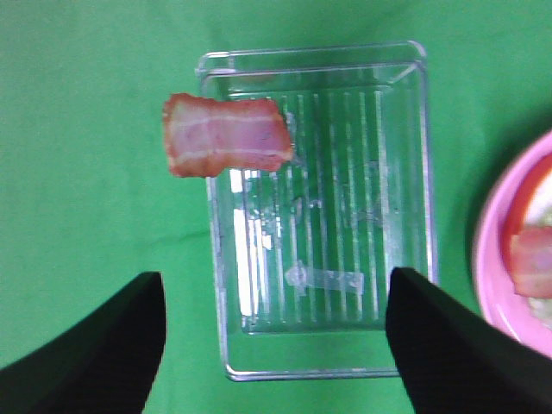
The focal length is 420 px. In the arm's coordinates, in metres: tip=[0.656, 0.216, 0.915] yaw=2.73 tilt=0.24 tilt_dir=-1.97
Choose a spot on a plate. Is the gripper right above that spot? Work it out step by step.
Plate: at (504, 310)
Going straight down, the gripper lands at: (270, 201)
Offset right in the image ≈ 0.161 m
Offset up in the image ≈ -0.069 m
Image right, in the arm's axes = (cos(yaw), sin(yaw)) = (cos(2.73), sin(2.73)) = (-0.916, 0.400)
Image up, in the arm's axes = (-sin(yaw), cos(yaw)) = (-0.400, -0.916)
Move = offset right × image right + offset up × image up = 0.161 × (-0.916, 0.400) + (-0.069) × (-0.400, -0.916) = (-0.120, 0.128) m
Goal = tip + move = (0.656, 0.216) + (-0.120, 0.128) = (0.536, 0.344) m
Length of the move = √((-0.120)² + 0.128²) = 0.175 m
Lined up (within 0.02 m)? 0.175 ≥ 0.02, so no
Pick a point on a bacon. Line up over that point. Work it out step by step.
Bacon: at (213, 135)
Going straight down, the gripper lands at: (270, 201)
Offset right in the image ≈ -0.035 m
Offset up in the image ≈ 0.046 m
Image right, in the arm's axes = (cos(yaw), sin(yaw)) = (cos(2.73), sin(2.73)) = (-0.916, 0.400)
Image up, in the arm's axes = (-sin(yaw), cos(yaw)) = (-0.400, -0.916)
Move = offset right × image right + offset up × image up = -0.035 × (-0.916, 0.400) + 0.046 × (-0.400, -0.916) = (0.014, -0.056) m
Goal = tip + move = (0.656, 0.216) + (0.014, -0.056) = (0.670, 0.160) m
Length of the move = √(0.014² + (-0.056)²) = 0.058 m
Lined up already (within 0.02 m)? 0.058 ≥ 0.02, so no
